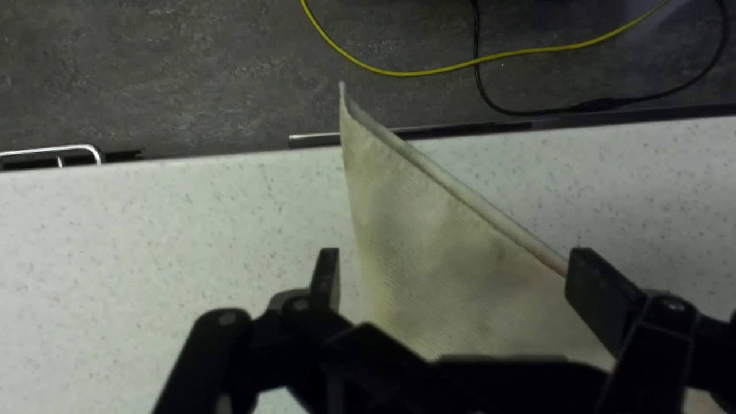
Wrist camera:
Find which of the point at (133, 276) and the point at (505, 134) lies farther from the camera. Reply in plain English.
The point at (133, 276) lies farther out.
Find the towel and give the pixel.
(368, 149)
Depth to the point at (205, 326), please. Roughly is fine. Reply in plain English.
I'd say 4 inches.
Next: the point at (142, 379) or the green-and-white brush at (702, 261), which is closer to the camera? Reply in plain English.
I don't see any green-and-white brush in this image.
